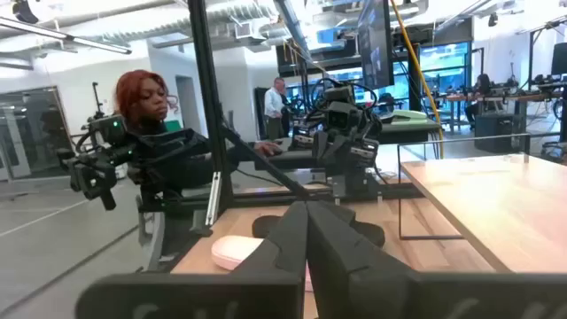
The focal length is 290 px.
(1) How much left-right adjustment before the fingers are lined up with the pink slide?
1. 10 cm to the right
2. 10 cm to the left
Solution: 2
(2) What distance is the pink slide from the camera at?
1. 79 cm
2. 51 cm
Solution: 2
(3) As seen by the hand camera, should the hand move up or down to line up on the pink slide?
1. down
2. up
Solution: 1
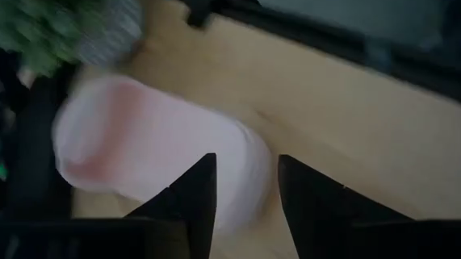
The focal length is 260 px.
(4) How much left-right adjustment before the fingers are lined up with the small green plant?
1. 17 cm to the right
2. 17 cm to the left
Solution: 2
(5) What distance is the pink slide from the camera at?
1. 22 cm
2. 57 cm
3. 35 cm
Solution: 1
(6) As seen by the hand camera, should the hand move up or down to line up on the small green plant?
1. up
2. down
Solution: 1
